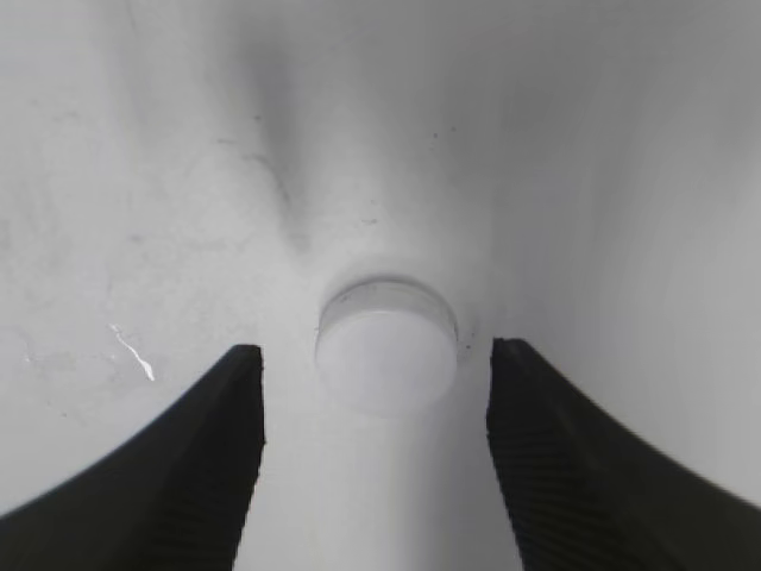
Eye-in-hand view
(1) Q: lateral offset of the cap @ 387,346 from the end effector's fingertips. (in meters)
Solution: right: 0.003
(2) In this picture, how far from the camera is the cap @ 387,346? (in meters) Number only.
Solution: 0.155
